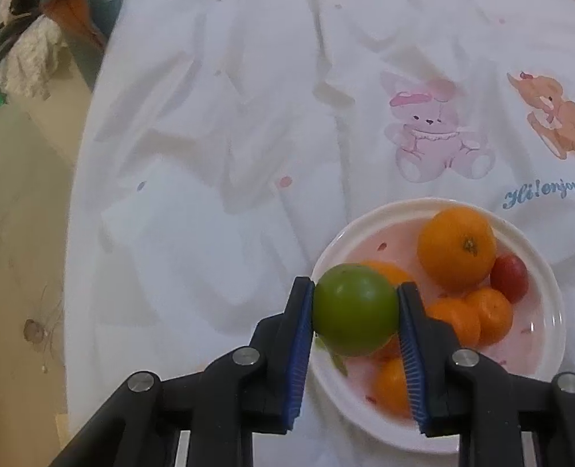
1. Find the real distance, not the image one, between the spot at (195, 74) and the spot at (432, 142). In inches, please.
10.8 inches.
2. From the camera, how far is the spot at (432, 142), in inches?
12.5 inches.
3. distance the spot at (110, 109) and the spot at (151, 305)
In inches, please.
8.5 inches.
